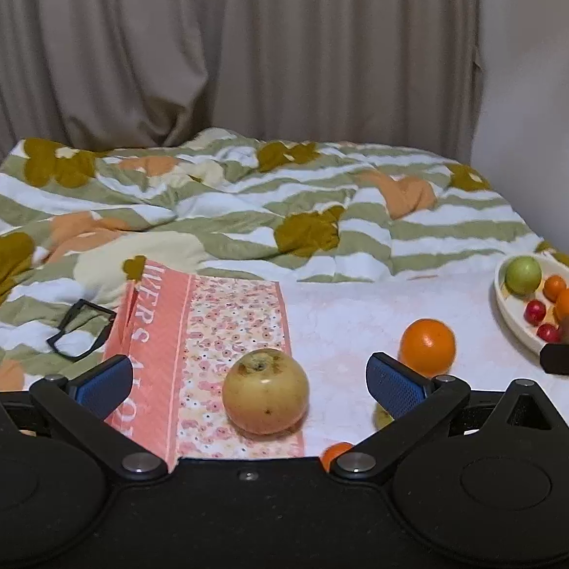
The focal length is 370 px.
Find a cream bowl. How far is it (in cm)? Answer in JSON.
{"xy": [507, 310], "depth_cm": 34.1}
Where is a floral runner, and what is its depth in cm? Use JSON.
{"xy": [228, 319], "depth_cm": 40.0}
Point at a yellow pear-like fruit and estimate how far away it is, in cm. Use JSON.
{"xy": [265, 390], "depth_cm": 26.6}
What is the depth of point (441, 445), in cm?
6.1
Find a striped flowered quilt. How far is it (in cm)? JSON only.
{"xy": [199, 207], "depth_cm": 91.6}
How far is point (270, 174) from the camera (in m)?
1.09
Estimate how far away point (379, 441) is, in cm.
6.9
